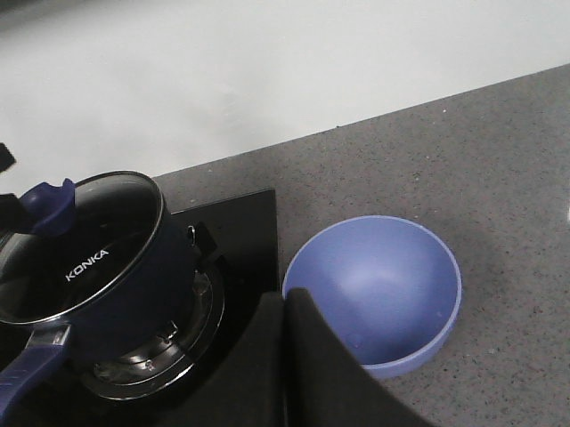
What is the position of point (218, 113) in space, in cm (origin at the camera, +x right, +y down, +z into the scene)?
(-9.9, -12.9, 62.0)

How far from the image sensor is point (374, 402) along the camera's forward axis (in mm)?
66

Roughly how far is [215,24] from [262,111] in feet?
0.44

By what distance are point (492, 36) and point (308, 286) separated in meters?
0.41

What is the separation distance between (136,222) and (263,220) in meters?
0.20

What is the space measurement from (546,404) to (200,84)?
0.51m

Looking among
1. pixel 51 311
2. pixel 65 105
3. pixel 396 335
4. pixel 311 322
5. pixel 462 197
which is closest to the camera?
pixel 311 322

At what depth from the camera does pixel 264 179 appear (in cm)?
61.7

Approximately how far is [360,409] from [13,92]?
658 mm

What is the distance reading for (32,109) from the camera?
598mm

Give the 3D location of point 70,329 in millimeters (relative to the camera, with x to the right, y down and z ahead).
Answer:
(-172, 99, 348)

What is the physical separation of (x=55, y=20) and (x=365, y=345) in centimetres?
50.4

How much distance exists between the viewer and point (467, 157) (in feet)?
1.76

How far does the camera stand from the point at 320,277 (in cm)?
42.7

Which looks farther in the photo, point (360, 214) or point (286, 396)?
point (360, 214)

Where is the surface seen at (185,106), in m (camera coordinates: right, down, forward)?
(-0.143, -0.137, 0.610)

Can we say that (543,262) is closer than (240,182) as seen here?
Yes

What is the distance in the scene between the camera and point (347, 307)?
0.43 m

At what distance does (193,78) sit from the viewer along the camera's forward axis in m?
0.58

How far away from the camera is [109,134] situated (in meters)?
0.63

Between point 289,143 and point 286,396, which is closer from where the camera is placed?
point 286,396

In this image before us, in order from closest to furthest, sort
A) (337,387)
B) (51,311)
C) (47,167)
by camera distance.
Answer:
(337,387), (51,311), (47,167)

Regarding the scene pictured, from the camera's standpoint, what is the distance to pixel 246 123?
2.086 ft
